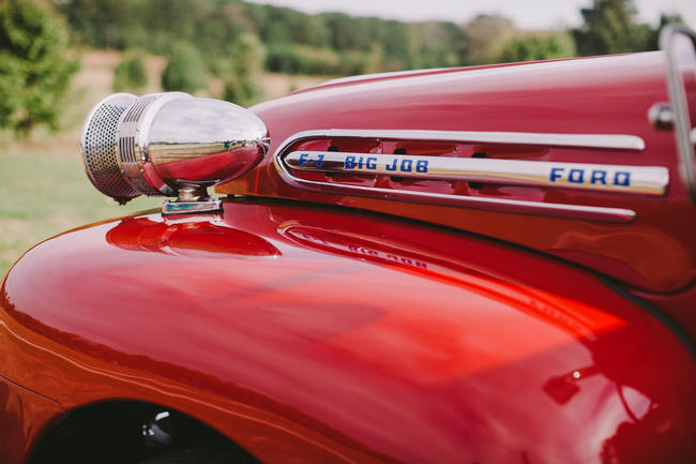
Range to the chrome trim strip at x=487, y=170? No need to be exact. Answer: Approximately 1.4 m.
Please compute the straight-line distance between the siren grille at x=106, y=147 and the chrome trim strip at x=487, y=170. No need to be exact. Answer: Approximately 0.7 m.
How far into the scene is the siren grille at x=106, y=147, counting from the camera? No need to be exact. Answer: Approximately 1.6 m.
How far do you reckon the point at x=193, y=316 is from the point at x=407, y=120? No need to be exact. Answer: Approximately 0.5 m.
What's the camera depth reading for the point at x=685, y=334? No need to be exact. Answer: Approximately 1.2 m.
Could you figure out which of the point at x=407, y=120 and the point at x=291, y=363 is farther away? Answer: The point at x=407, y=120.
